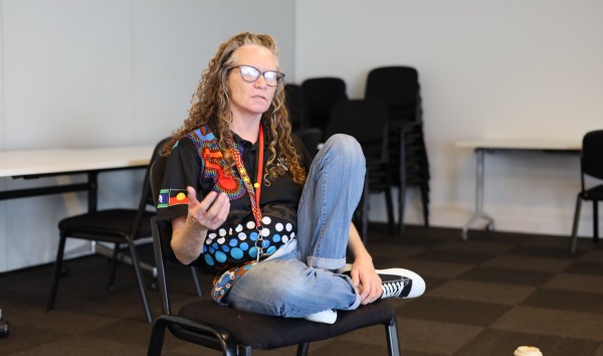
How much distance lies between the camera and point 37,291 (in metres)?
4.08

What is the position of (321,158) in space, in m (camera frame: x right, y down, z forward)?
(0.05, -0.05, 1.86)

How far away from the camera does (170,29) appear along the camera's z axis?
5520 millimetres

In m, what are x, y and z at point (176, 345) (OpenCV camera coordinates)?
(-0.50, 0.66, 3.16)

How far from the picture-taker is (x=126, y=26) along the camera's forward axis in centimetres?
514

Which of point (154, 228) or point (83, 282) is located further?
point (83, 282)

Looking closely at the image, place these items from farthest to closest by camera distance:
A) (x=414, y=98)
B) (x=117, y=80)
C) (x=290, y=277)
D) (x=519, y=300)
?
(x=414, y=98), (x=117, y=80), (x=519, y=300), (x=290, y=277)

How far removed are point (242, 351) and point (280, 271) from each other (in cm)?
20

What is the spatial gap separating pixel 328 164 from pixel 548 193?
449cm

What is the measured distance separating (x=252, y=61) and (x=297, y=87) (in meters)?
4.39

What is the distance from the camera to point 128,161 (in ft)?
12.3

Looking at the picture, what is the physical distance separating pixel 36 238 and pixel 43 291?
2.10ft

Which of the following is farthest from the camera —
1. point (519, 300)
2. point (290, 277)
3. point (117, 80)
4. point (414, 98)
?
point (414, 98)

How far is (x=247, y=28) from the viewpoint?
636 cm

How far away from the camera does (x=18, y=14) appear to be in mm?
4398

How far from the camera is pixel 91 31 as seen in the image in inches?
192

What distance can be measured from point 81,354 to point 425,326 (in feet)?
4.68

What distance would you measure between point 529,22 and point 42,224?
372cm

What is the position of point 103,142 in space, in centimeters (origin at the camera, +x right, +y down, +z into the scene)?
(-125, -23, 504)

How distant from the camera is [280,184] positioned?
6.61 ft

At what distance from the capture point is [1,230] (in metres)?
4.43

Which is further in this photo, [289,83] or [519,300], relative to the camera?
[289,83]

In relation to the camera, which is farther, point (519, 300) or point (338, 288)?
point (519, 300)
